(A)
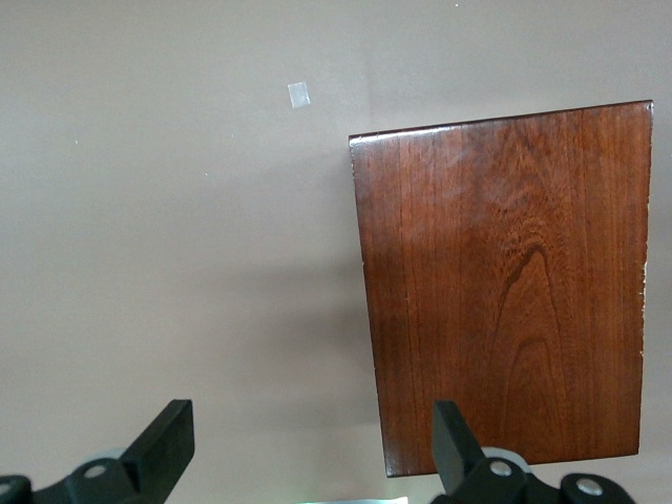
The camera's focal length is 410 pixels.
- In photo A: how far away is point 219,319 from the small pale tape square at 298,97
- It comes to 0.336 meters.
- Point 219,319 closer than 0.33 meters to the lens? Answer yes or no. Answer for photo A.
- no
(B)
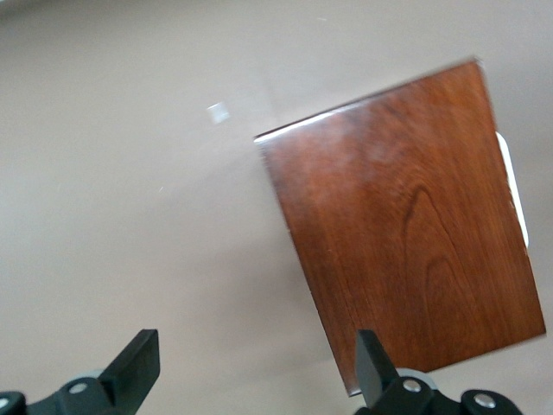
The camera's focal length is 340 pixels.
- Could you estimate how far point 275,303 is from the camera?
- Somewhere near 0.621 meters.
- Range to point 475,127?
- About 0.367 meters.
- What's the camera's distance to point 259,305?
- The camera is 0.622 meters from point 259,305.
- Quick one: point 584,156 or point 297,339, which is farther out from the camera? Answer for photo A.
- Point 297,339 is the farther one.
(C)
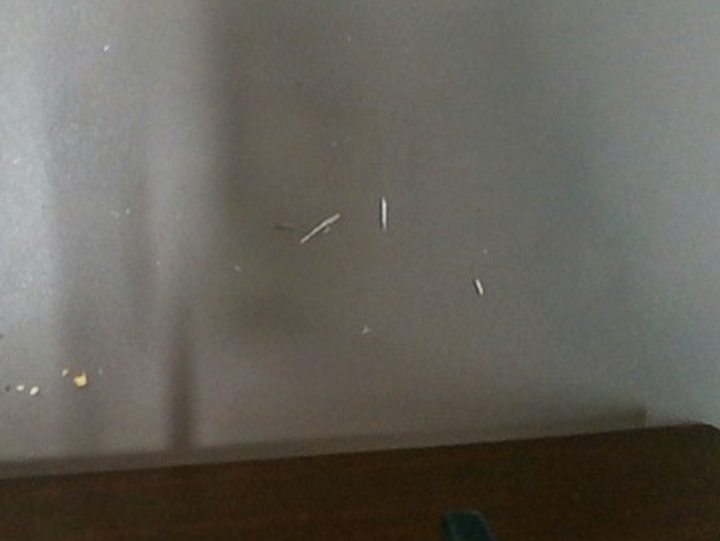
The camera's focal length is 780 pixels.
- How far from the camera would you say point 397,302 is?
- Close to 0.293 meters.
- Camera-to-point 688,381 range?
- That's 0.332 meters.
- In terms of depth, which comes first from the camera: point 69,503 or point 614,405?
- Point 69,503 is nearer.
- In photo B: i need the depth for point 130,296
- About 0.621 meters from the camera.
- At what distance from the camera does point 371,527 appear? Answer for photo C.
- 0.246 meters from the camera.
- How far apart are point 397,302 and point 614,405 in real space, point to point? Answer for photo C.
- It's about 0.102 meters.
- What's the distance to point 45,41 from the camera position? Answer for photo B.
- It's roughly 0.554 meters from the lens.
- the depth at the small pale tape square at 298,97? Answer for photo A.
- About 0.538 meters.
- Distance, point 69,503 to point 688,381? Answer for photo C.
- It's about 0.243 meters.
